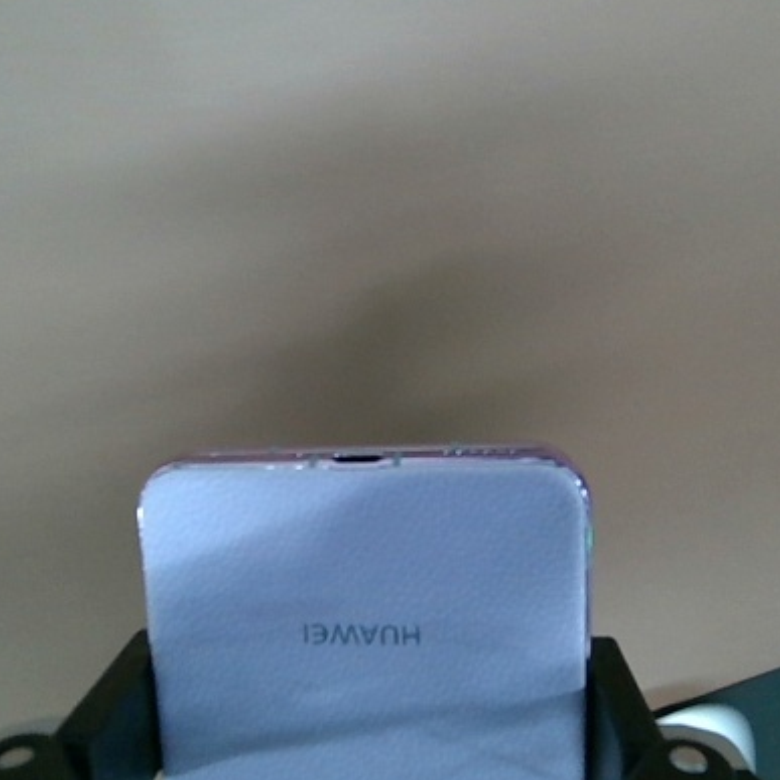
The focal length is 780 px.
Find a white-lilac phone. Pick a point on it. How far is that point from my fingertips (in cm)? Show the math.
Where the fingertips would meet: at (376, 660), depth ≈ 16.4 cm
White-lilac phone: at (371, 613), depth ≈ 12.5 cm
Forward = object depth − fingertip depth = 12.5 − 16.4 = -3.9 cm
Right of the fingertips ≈ 0.2 cm
Down from the fingertips ≈ -2.2 cm
Distance = √(forward² + right² + down²) = √((-3.9)² + 0.2² + (-2.2)²) = 4.5 cm
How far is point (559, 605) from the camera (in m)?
0.12
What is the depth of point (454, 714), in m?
0.13
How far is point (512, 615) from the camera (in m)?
0.12
